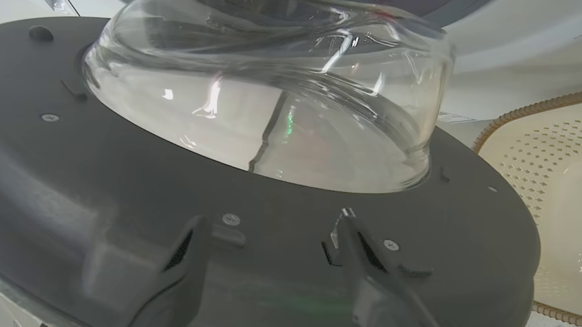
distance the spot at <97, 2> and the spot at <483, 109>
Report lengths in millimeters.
590

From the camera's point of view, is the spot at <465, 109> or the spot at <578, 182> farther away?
spot at <465, 109>

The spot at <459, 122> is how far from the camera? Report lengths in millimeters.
722

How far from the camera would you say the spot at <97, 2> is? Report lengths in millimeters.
405

